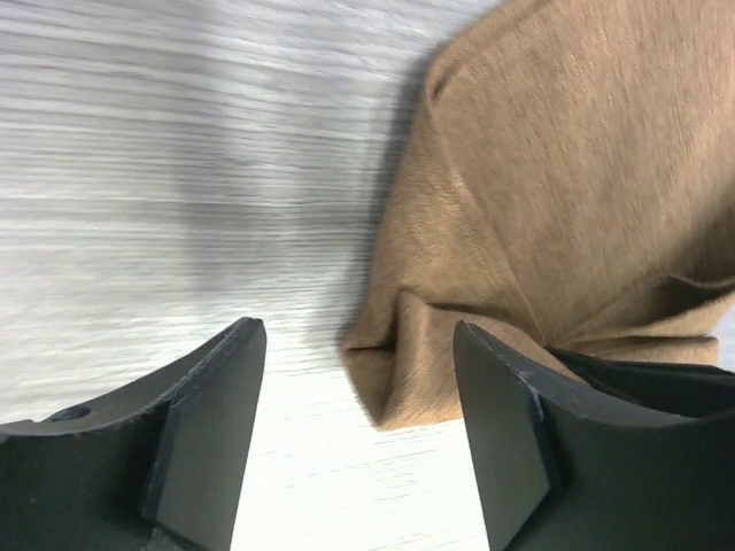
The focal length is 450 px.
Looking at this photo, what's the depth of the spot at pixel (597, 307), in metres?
0.249 m

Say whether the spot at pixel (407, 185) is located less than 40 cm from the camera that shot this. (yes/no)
yes

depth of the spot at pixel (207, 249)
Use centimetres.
16.0 cm

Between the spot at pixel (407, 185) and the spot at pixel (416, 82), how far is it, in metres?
0.038 m

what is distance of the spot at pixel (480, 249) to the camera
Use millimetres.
201 mm

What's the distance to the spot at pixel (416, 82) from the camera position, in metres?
0.165 m

